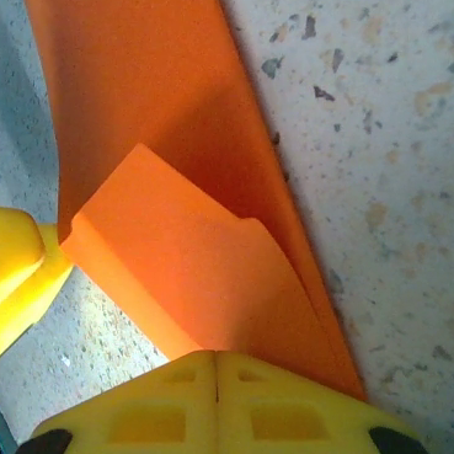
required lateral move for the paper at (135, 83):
left
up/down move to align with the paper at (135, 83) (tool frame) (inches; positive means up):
+1.9
